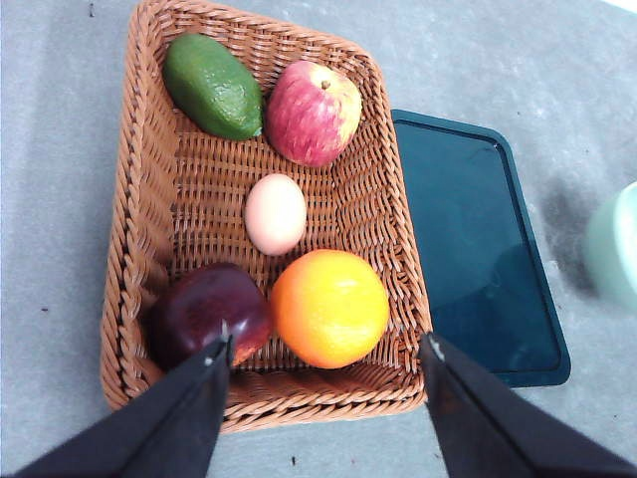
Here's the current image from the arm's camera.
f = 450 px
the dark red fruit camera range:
24 cm
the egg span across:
4 cm
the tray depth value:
43 cm
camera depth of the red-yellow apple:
32 cm
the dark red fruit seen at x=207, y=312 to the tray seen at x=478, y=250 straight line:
28 cm
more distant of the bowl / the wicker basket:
The bowl
